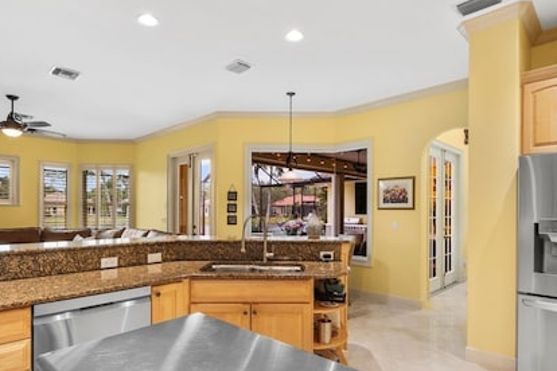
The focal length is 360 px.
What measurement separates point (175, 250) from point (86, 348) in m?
2.08

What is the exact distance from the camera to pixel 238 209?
18.8 ft

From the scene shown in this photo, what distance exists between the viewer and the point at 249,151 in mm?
5791

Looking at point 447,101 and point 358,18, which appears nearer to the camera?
point 358,18

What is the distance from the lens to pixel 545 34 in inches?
130

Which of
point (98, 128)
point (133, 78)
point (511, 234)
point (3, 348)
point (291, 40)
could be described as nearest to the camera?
point (3, 348)

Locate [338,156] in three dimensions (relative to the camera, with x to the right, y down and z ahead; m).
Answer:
(1.15, -0.52, 6.92)

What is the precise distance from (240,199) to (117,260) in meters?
3.01

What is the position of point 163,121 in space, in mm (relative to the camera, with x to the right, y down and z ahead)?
(-2081, -1123, 6704)

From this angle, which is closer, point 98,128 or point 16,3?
point 16,3

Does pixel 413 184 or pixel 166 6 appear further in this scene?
pixel 413 184

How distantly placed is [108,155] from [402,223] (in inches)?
258

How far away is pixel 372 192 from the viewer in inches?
212

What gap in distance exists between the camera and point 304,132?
5824mm

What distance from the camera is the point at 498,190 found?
2.94 meters

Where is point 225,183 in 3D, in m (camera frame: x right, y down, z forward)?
(-0.84, 0.00, 5.78)

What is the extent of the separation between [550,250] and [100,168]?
8.27 m

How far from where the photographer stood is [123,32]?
3371 mm

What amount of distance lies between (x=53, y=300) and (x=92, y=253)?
863 mm

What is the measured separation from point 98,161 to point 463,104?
24.0 ft

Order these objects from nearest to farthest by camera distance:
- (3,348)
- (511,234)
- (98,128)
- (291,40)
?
(3,348)
(511,234)
(291,40)
(98,128)

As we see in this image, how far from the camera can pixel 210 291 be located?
102 inches

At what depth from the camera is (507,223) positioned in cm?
288
